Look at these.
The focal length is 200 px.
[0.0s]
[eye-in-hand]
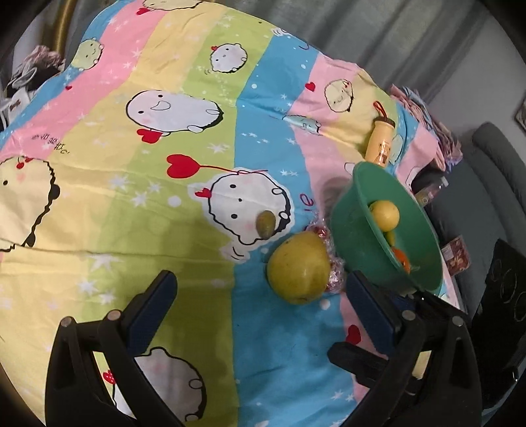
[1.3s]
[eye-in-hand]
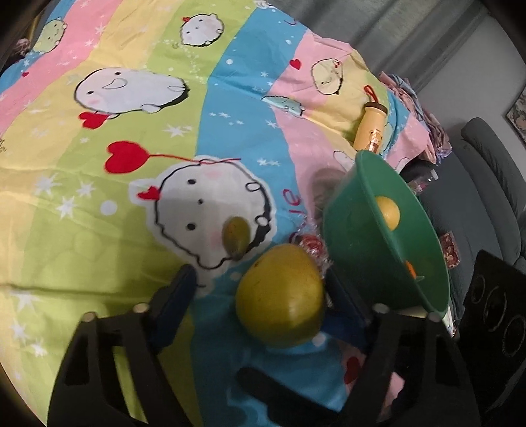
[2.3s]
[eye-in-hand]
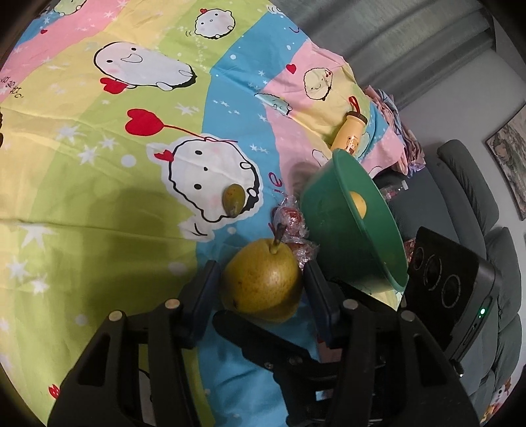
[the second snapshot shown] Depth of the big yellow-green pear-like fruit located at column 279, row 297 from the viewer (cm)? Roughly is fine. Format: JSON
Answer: {"value_cm": 9}
